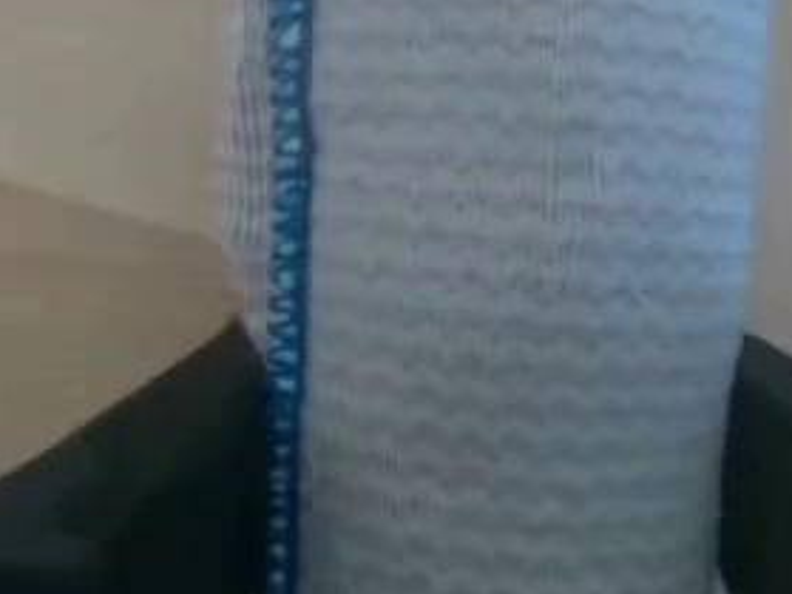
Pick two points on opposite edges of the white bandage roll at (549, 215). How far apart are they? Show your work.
Real size ~ 5.4 cm
Opposite edges: (225, 196), (752, 227)
Apparent size = sqrt((752 - 225)**2 + (227 - 196)**2) = 528 px
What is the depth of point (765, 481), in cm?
8.4
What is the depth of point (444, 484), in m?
0.082
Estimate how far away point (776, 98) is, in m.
0.116
